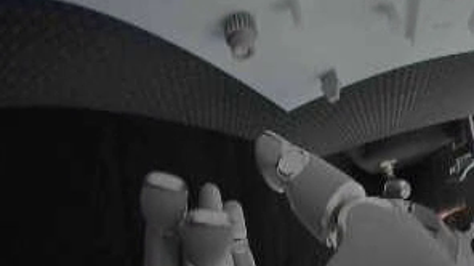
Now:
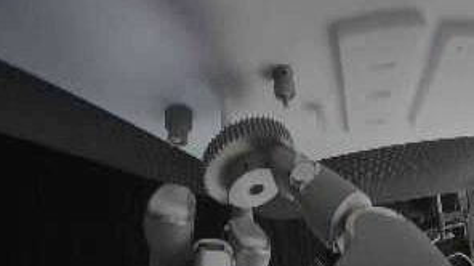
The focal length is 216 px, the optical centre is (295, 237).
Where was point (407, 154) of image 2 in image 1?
[457, 67]
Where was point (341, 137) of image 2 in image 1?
[404, 44]
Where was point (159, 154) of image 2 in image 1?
[206, 86]
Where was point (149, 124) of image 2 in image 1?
[204, 42]
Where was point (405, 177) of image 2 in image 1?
[451, 93]
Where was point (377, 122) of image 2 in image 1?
[442, 27]
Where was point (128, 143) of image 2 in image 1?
[173, 77]
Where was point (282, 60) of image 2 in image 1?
out of view
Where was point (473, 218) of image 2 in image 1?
out of view
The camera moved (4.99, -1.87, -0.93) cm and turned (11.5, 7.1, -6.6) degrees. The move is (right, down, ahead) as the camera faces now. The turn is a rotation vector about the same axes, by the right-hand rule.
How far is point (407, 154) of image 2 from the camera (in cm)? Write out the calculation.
Same point in image 1: (457, 67)
Lens distortion: too large to triangulate
Depth ≈ 27.3 cm
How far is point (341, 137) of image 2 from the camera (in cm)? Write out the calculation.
Same point in image 1: (404, 44)
Lens distortion: too large to triangulate
Depth ≈ 21.4 cm
